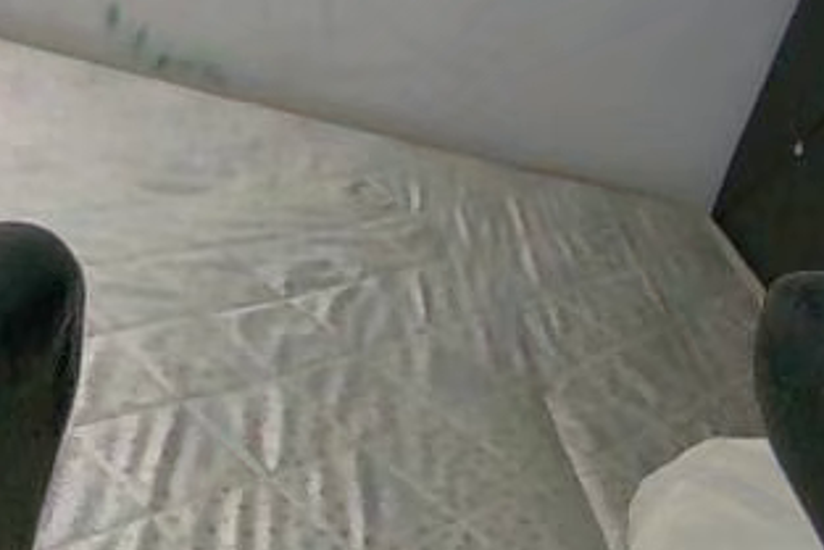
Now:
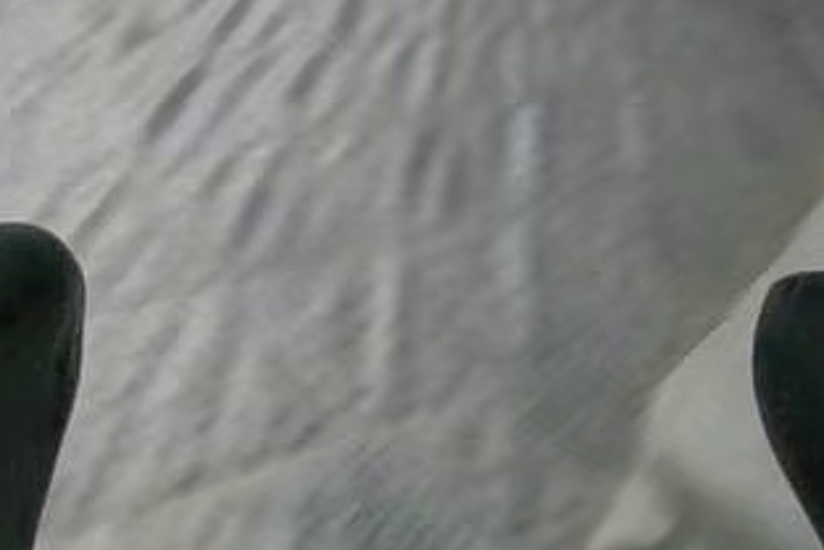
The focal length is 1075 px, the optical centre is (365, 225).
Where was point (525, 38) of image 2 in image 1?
[252, 488]
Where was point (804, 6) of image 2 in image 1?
[559, 369]
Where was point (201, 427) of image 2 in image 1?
out of view
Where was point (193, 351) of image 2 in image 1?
out of view
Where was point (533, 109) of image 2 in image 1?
out of view
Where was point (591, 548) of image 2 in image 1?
out of view
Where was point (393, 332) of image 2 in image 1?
out of view
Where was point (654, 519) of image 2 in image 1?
out of view
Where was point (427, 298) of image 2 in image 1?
out of view
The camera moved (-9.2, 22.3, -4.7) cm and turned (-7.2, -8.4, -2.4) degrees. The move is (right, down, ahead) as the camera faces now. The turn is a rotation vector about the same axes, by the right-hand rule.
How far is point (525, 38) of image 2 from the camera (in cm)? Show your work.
Same point in image 1: (252, 488)
Lens distortion: small
Corrected for the turn = (252, 488) rotated by (7.2, 8.4, 2.4) degrees = (403, 346)
Parallax in y = 346 - 38 = 308 px
Pixels from centre = 346 - 225 = 121 px
Depth = (focal length * move down - pixels from centre * move ahead) / parallax = (1075 * 22.3 - 121 * (-4.7)) / 308 = (23972.5 - (-568.7)) / 308 = 24541.2 / 308 = 79.7 cm
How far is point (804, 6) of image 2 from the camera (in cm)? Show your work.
Same point in image 1: (559, 369)
Lens distortion: small
Corrected for the turn = (559, 369) rotated by (7.2, 8.4, 2.4) degrees = (721, 247)
Parallax in y = 247 - 6 = 241 px
Pixels from centre = 247 - 225 = 22 px
Depth = (focal length * move down - pixels from centre * move ahead) / parallax = (1075 * 22.3 - 22 * (-4.7)) / 241 = (23972.5 - (-103.4)) / 241 = 24075.9 / 241 = 99.9 cm
